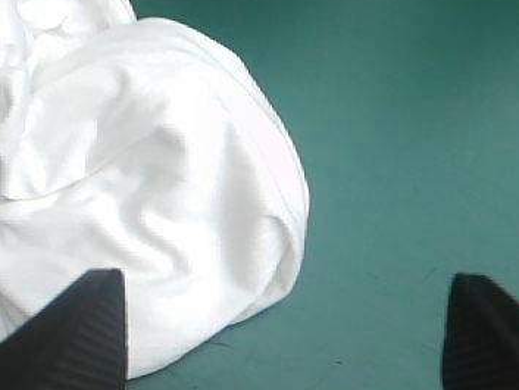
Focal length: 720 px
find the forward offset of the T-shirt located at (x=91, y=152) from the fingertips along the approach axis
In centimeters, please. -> ~26.4 cm.
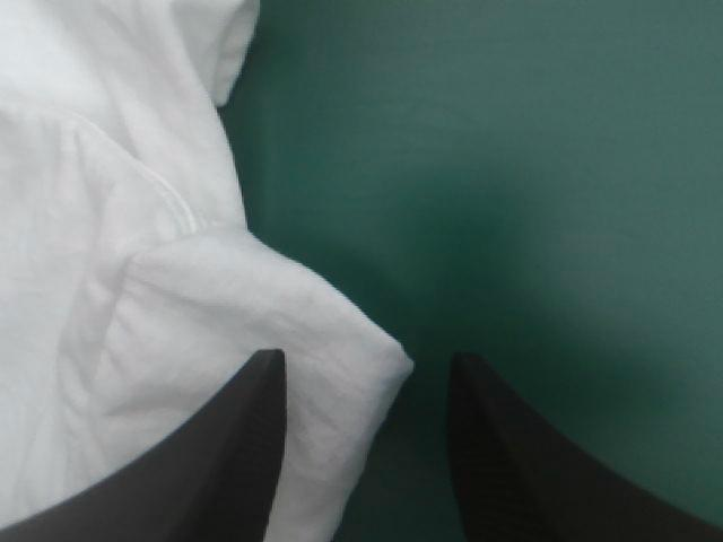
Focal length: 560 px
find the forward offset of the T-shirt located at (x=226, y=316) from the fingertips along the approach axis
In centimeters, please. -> ~0.8 cm.
